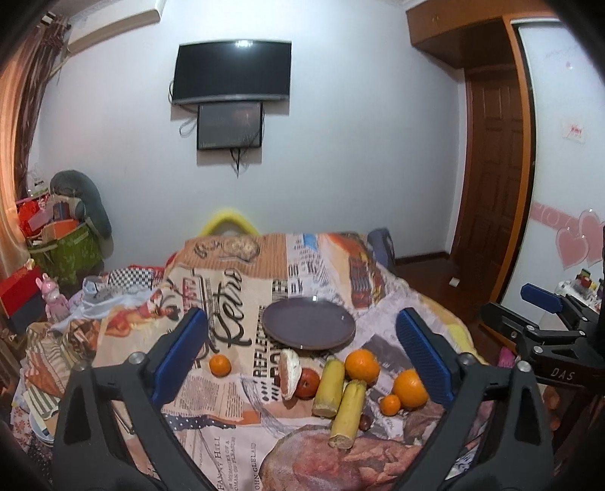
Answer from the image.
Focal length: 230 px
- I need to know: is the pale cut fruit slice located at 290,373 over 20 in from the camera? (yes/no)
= no
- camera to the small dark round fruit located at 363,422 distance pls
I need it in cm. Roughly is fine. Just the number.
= 24
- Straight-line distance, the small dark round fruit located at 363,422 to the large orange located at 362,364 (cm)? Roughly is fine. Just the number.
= 10
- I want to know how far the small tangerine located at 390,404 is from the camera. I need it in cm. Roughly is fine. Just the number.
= 26
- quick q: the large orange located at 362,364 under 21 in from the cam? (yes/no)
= yes
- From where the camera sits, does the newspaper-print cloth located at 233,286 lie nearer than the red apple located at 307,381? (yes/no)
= no
